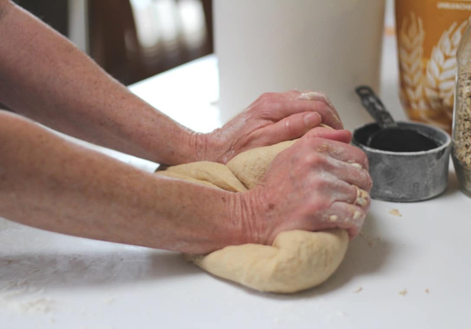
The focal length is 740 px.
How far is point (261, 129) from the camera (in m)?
1.164
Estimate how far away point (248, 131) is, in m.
1.182
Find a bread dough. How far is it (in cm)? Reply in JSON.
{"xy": [286, 248], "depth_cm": 96.1}
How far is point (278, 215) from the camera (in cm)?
100.5
